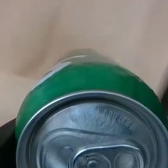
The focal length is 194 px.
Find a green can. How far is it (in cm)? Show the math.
Location: (94, 125)
Opposite edges: (16, 122), (167, 122)
Size in pixels = 167 - 16 = 151 px
Physical size ≈ 5.9 cm
Distance = focal length × physical size / size in pixels = 194 × 5.9 / 151 = 7.6 cm
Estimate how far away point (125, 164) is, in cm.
7.2
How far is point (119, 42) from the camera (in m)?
0.215
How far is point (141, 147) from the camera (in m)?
0.072
